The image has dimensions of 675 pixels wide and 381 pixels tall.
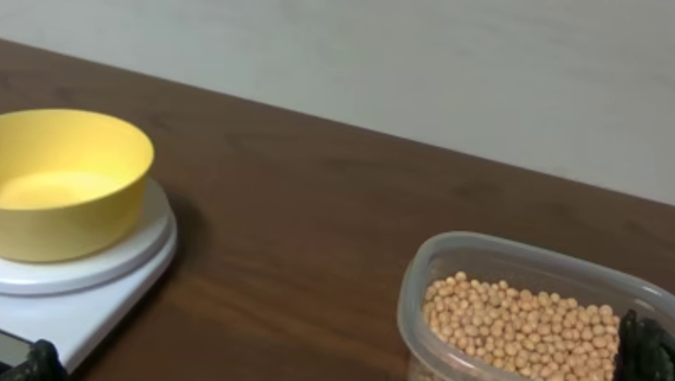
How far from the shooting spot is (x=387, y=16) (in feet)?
1.905

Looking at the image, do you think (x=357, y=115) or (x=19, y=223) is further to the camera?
(x=357, y=115)

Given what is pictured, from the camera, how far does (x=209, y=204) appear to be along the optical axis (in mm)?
448

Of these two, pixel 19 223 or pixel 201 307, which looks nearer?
pixel 19 223

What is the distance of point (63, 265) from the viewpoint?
0.304 meters

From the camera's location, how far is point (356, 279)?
0.395m

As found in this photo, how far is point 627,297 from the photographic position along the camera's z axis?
0.315m

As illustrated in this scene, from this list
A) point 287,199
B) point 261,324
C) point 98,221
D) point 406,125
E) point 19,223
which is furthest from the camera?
point 406,125

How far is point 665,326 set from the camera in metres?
0.304

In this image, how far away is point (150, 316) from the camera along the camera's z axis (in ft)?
1.091

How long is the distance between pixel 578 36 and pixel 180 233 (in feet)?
1.402

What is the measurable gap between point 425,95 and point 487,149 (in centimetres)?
9.3

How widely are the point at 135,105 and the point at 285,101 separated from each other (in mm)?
169

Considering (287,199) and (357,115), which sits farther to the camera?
(357,115)

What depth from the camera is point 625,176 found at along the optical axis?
0.597 m

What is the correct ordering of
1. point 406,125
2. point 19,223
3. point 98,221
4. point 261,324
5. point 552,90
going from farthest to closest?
point 406,125 > point 552,90 > point 261,324 > point 98,221 > point 19,223

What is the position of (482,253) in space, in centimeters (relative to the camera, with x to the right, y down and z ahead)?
(8.6, 3.7, 32.6)

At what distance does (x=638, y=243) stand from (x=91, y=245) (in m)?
0.459

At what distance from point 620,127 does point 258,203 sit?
1.276 ft

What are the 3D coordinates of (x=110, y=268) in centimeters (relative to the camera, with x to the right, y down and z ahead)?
(-13.2, 4.6, 31.4)

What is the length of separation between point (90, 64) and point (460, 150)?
0.464 metres

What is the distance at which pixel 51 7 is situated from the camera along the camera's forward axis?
666mm

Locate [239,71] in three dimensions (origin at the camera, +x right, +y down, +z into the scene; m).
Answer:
(-0.116, -0.141, 0.646)
